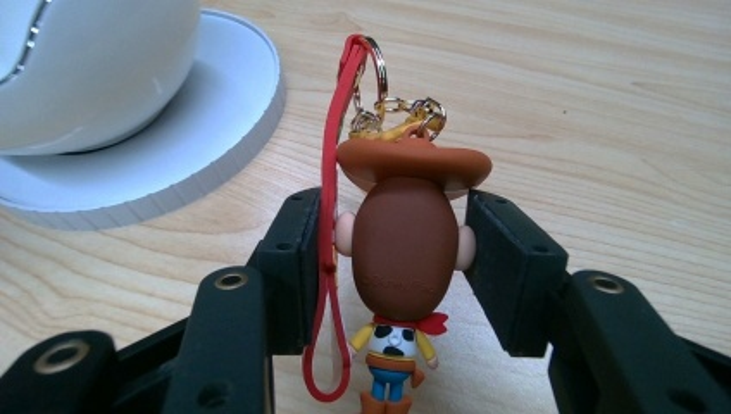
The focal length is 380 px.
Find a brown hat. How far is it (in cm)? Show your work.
Pixel: (374, 159)
Endpoints: (338, 157), (489, 169)
Size in pixels = sqrt((489 - 338)^2 + (169 - 157)^2) = 151 px
True size: about 3.6 cm
Distance = focal length * true size / size in pixels = 380 * 3.6 / 151 = 9.1 cm
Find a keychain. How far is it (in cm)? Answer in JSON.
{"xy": [404, 240], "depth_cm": 8.2}
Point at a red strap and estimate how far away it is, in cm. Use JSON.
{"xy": [326, 245], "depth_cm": 9.4}
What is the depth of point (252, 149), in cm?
19.1
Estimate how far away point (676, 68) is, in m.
0.227
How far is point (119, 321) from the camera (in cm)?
14.7
